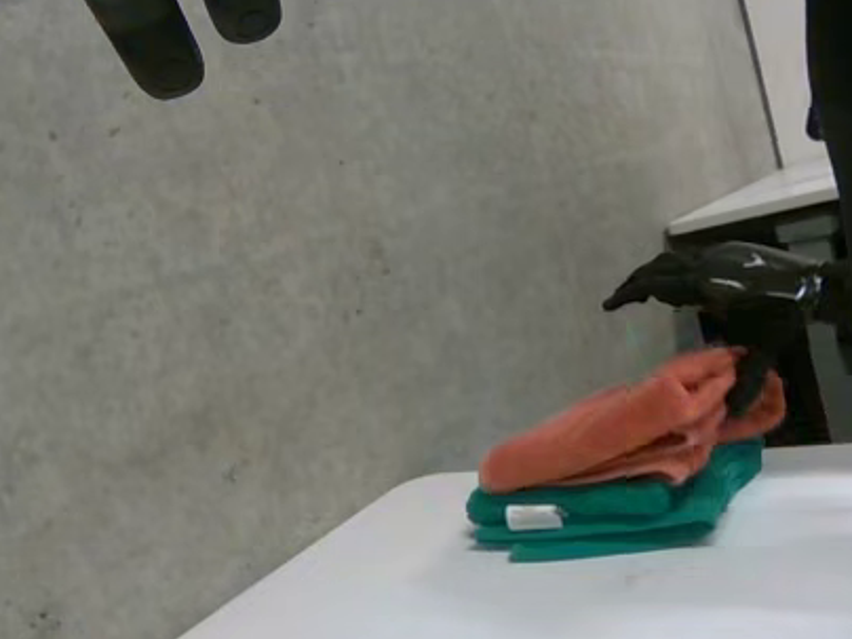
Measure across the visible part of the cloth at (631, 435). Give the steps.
Physical size ≈ 7.2 cm
Edge pixels: (611, 392), (650, 476)
Apparent size = √((650 - 611)² + (476 - 392)²) = 93 px
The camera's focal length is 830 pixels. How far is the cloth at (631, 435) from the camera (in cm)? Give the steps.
Depth = focal length · physical size / apparent size = 830 · 7.2 / 93 = 64.3 cm
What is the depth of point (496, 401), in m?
1.181
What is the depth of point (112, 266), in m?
0.730
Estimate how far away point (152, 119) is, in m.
0.789
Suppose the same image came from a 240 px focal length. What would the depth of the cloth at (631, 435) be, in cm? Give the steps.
Depth = focal length · physical size / apparent size = 240 · 7.2 / 93 = 18.6 cm
